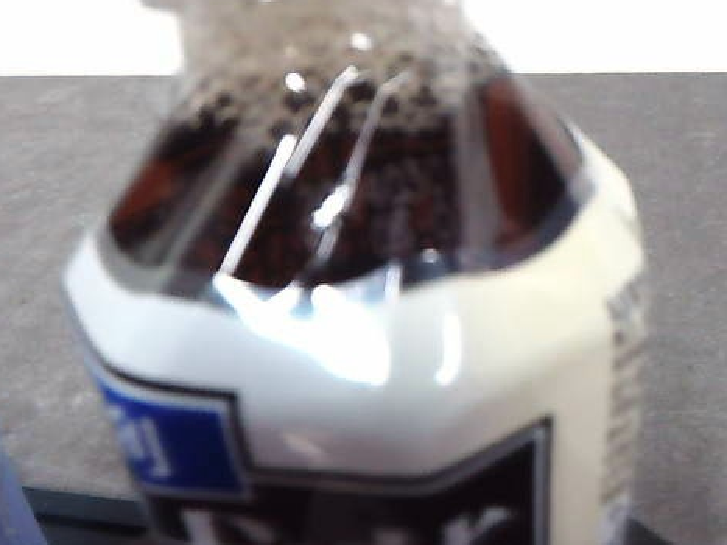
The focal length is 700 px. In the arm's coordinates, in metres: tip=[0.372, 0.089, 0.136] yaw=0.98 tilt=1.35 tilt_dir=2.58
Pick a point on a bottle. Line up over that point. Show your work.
Bottle: pixel (368, 358)
Spot straight below the gripper: (401, 494)
Gap right in the picture ≈ 0.004 m
Gap up in the picture ≈ -0.037 m (measured parallel to the ground, though from here the point appears above the landing spot)
Picture right, in the arm's axes = (cos(yaw), sin(yaw)) = (cos(0.98), sin(0.98)) = (0.557, 0.830)
Picture up, in the arm's axes = (-sin(yaw), cos(yaw)) = (-0.830, 0.557)
Move = gap right × picture right + gap up × picture up = 0.004 × (0.557, 0.830) + (-0.037) × (-0.830, 0.557) = (0.033, -0.017) m
Goal = tip + move = (0.372, 0.089) + (0.033, -0.017) = (0.405, 0.072) m
Distance to move = √(0.033² + (-0.017)²) = 0.037 m
Lined up to begin with (within 0.02 m)? 0.037 ≥ 0.02, so no
